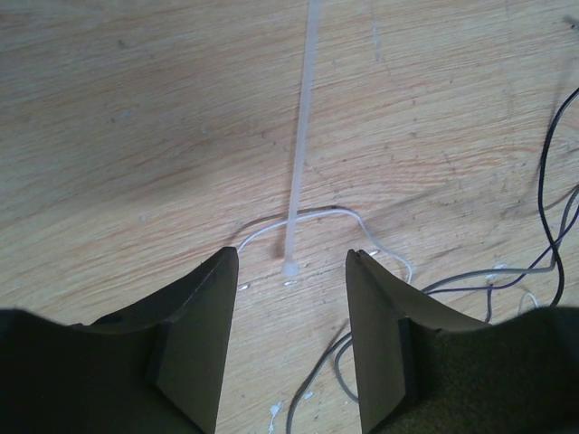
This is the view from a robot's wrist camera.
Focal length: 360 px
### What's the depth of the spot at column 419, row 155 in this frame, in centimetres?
Around 20.0 cm.

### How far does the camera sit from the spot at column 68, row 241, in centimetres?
It's roughly 16.3 cm from the lens.

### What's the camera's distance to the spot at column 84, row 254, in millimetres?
Roughly 167 mm.

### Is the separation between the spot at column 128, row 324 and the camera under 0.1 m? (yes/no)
yes

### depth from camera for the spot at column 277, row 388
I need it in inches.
Estimated at 9.2 in.

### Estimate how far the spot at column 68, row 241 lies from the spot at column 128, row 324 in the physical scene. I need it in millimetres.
Around 118 mm, point to point.

